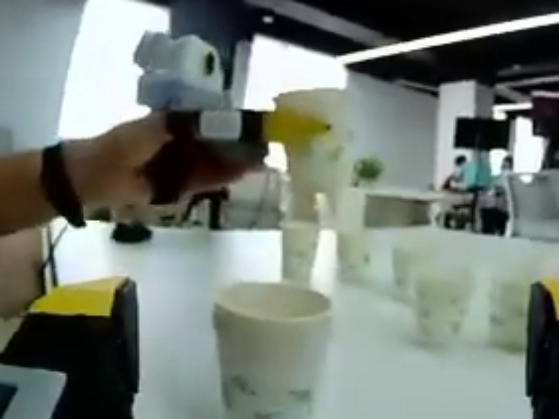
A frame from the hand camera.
- the lone cup at (x=271, y=354) depth from viewpoint: 0.2 meters.
- depth reading for the spot at pixel (x=144, y=334): 0.4 meters.
- the spot at pixel (x=215, y=141) distance to camera: 0.3 meters.
